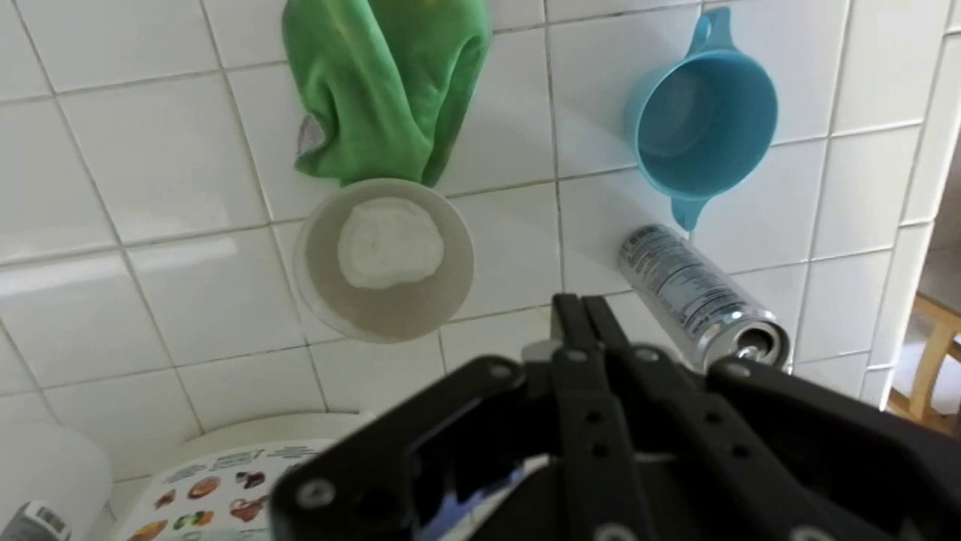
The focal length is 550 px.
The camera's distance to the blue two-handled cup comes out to 41.3 cm.
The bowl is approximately 12.7 cm in width.
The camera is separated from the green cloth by 35.1 cm.
